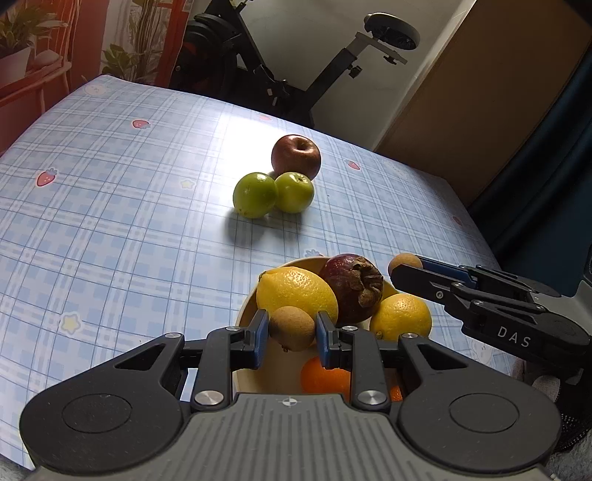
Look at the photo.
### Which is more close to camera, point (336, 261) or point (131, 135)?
point (336, 261)

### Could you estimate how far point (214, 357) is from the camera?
approx. 3.2 inches

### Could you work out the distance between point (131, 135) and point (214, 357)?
approx. 13.6 inches

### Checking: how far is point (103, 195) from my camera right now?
approx. 9.2 inches

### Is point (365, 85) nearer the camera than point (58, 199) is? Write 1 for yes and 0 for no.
0

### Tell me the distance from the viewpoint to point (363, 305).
approx. 8.3 inches

